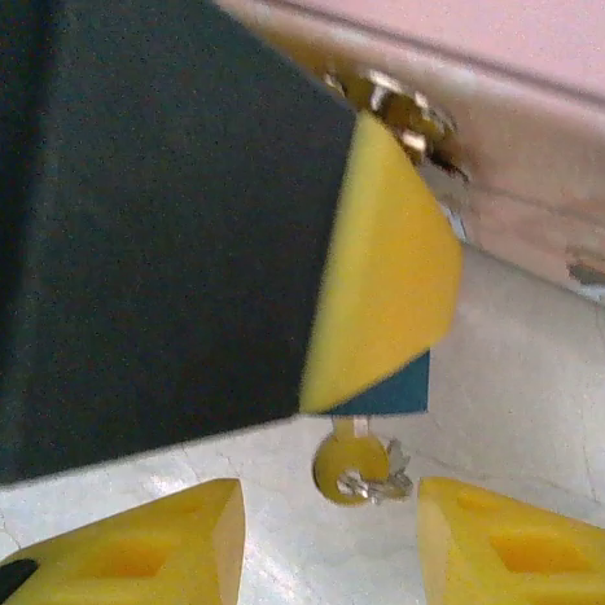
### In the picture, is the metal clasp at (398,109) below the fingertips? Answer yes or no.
No.

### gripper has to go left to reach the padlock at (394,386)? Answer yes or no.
no

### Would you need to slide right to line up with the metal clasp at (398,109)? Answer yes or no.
yes

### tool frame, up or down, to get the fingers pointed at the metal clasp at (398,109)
Shift up.

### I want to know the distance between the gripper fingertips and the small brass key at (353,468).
1.2 centimeters in a straight line.

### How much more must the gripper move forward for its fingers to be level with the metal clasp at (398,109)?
1.5 centimeters more.

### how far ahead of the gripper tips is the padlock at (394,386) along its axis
About 1.0 centimeters along the axis.

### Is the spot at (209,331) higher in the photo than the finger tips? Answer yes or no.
Yes.

